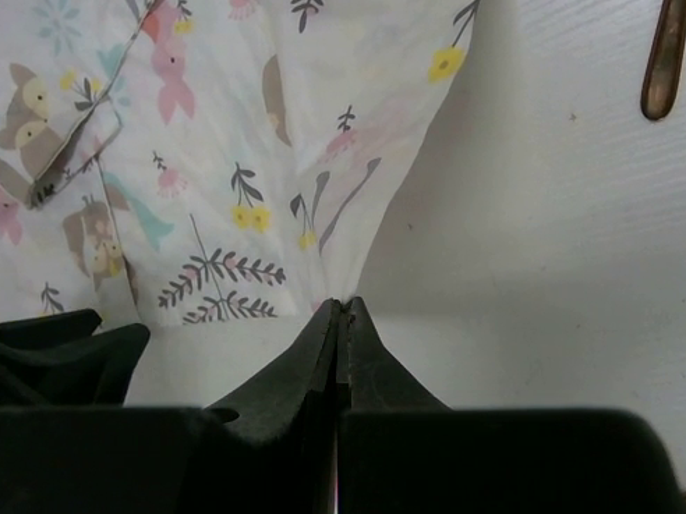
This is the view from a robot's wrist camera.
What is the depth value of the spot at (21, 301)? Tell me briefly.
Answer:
In camera coordinates, the spot at (21, 301) has a depth of 44.6 cm.
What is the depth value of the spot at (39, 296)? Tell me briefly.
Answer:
In camera coordinates, the spot at (39, 296) has a depth of 42.9 cm.
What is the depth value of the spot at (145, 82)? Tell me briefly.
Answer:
In camera coordinates, the spot at (145, 82) has a depth of 31.6 cm.
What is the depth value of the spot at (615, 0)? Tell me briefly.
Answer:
In camera coordinates, the spot at (615, 0) has a depth of 19.2 cm.
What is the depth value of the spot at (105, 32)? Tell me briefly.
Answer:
In camera coordinates, the spot at (105, 32) has a depth of 32.2 cm.
